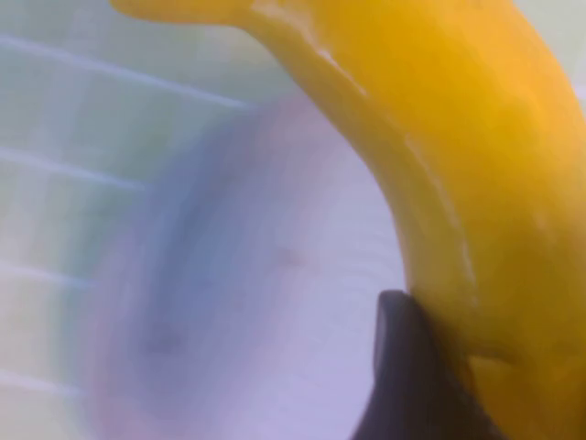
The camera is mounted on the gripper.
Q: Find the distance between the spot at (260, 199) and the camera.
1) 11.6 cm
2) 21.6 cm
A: 2
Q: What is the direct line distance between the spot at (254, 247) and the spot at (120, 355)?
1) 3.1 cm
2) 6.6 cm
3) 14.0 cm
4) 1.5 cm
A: 2
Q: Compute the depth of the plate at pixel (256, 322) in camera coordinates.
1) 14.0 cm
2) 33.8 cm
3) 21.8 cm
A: 3
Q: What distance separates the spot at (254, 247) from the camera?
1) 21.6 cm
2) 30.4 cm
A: 1
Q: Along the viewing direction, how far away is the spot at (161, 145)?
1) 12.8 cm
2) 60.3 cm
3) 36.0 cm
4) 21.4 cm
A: 4
